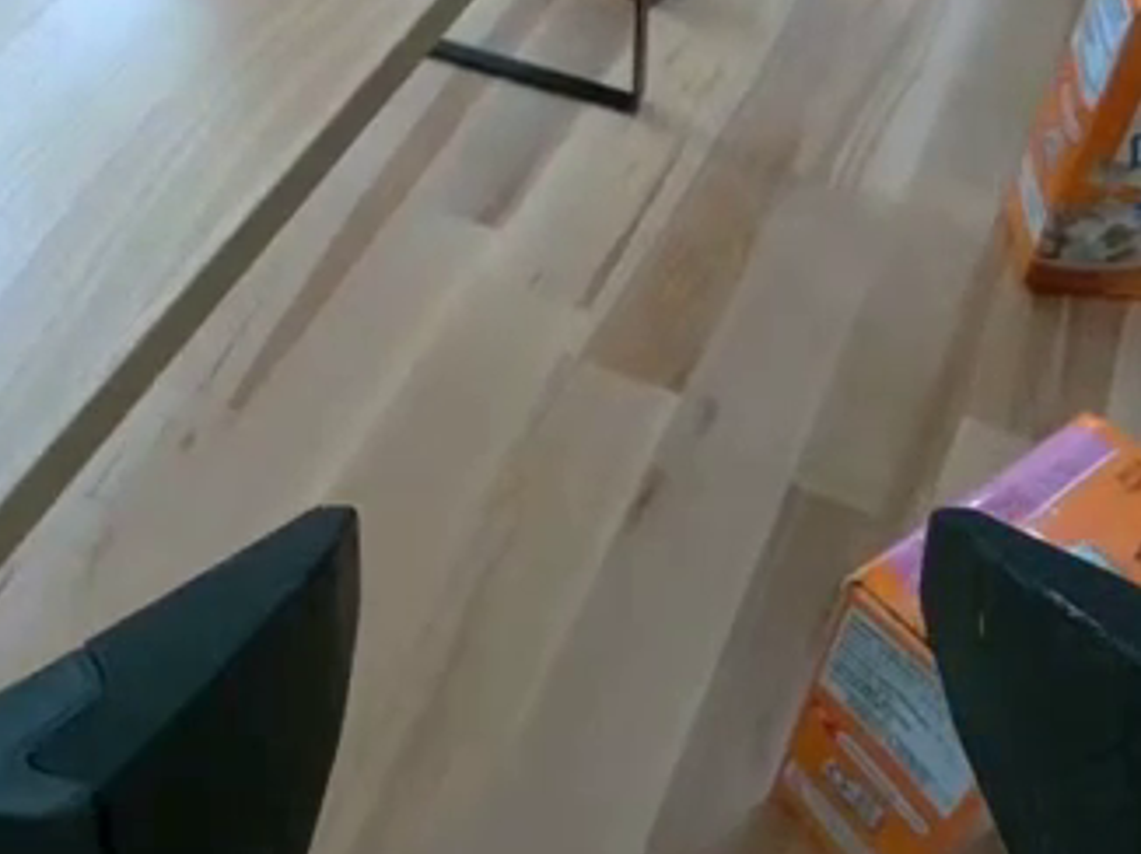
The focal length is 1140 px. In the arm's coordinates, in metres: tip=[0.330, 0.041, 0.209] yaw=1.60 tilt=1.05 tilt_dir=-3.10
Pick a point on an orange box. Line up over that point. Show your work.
Orange box: at (876, 778)
Going straight down, the gripper lands: below the image
Gap right in the image ≈ 0.055 m
Gap up in the image ≈ 0.033 m
Image right, in the arm's axes = (cos(yaw), sin(yaw)) = (cos(1.60), sin(1.60)) = (-0.029, 1.000)
Image up, in the arm's axes = (-sin(yaw), cos(yaw)) = (-1.000, -0.029)
Move = gap right × image right + gap up × image up = 0.055 × (-0.029, 1.000) + 0.033 × (-1.000, -0.029) = (-0.035, 0.054) m
Target = tip + move = (0.330, 0.041) + (-0.035, 0.054) = (0.295, 0.095) m
Distance to move = √((-0.035)² + 0.054²) = 0.064 m
Lined up already (within 0.02 m)? 0.064 ≥ 0.02, so no
